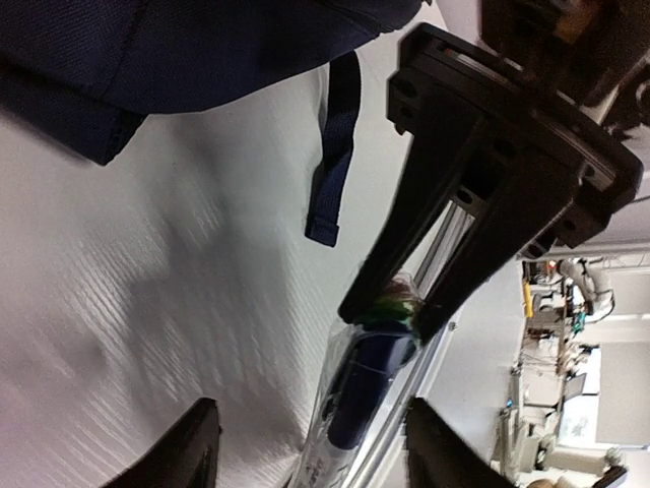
Compute the depth of the dark bag strap located at (335, 153) in camera coordinates.
23.3 cm.

Say how far the surface at (261, 211) is from the marker pack located at (355, 408).
11.7 cm.

Tell me the distance between the dark bag strap located at (335, 153) and the surface at (515, 383).
75.9 cm.

Who is nearer to the camera, the surface at (539, 90) or the surface at (515, 383)?
The surface at (539, 90).

Please report the distance between the lens and the marker pack located at (355, 408).
10.8 cm.

